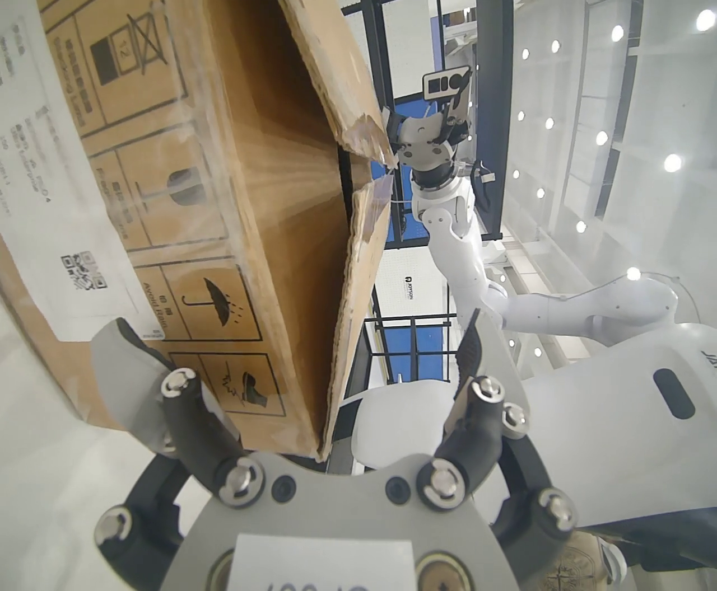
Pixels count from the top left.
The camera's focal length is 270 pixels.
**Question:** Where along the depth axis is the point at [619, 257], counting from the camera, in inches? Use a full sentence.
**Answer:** From the lens, the point at [619, 257] is about 151.2 inches away.

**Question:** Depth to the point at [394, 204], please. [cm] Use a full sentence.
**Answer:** The distance between the lens and the point at [394, 204] is 96.0 centimetres.

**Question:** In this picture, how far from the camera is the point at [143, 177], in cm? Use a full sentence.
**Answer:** The depth of the point at [143, 177] is 7.9 centimetres.

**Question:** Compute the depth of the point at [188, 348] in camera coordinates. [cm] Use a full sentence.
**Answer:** Measured from the camera, the point at [188, 348] is 10.6 centimetres away.

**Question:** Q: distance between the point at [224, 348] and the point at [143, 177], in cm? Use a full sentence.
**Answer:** The distance separating the point at [224, 348] and the point at [143, 177] is roughly 6.3 centimetres.

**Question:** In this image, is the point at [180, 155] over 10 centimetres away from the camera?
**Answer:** No

